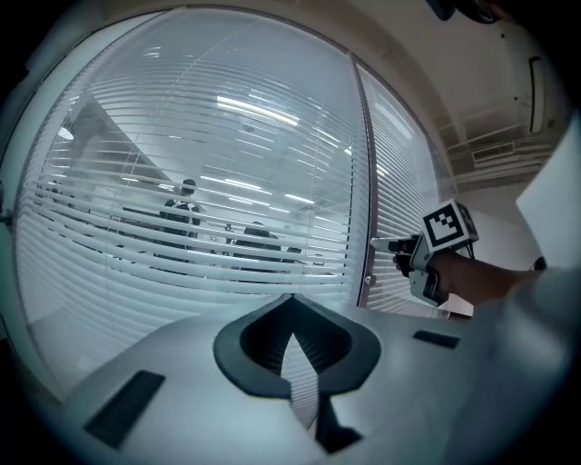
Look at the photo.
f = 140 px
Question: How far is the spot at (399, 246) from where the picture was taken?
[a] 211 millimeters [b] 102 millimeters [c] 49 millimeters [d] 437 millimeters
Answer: [a]

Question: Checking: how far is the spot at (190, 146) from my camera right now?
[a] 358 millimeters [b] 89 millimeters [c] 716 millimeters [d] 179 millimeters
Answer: [d]

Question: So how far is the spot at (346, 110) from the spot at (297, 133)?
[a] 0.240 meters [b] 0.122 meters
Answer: [a]

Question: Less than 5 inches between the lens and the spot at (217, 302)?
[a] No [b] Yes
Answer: [a]

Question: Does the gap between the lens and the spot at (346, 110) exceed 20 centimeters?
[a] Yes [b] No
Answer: [a]

